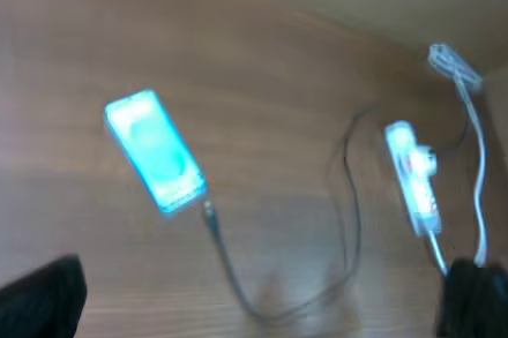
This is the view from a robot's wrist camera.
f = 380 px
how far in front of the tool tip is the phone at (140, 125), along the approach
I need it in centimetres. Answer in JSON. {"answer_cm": 36.4}
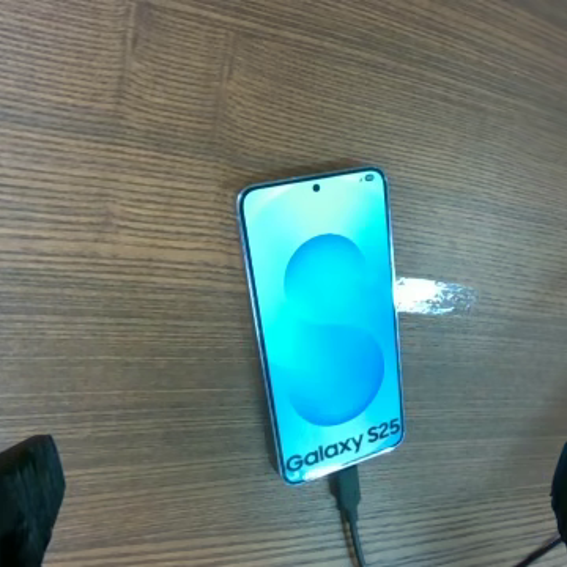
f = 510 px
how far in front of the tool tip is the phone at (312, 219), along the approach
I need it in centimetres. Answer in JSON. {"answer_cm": 14.0}
